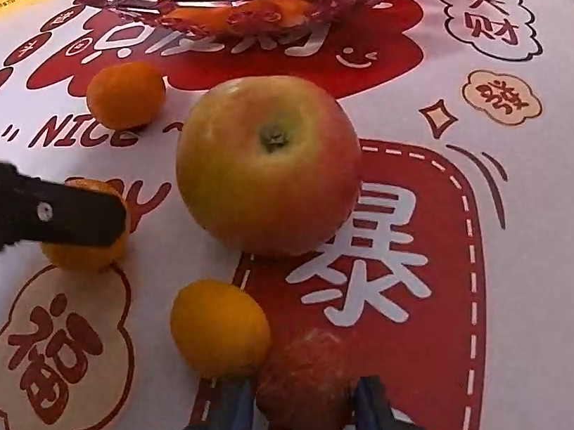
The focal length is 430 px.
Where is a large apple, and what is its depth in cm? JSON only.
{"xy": [266, 166], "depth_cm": 13.1}
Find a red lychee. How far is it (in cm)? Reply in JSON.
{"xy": [304, 382], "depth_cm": 11.2}
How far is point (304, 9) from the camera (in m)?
0.20
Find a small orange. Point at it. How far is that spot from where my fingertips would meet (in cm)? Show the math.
Where the fingertips would meet: at (306, 394), depth ≈ 12.9 cm
Small orange: at (221, 329), depth ≈ 12.6 cm
Forward = object depth - fingertip depth = 12.6 - 12.9 = -0.3 cm
Right of the fingertips ≈ -2.5 cm
Down from the fingertips ≈ -2.0 cm
Straight-line distance = √(forward² + right² + down²) = √((-0.3)² + (-2.5)² + (-2.0)²) = 3.2 cm
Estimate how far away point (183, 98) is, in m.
0.23
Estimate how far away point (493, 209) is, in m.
0.17
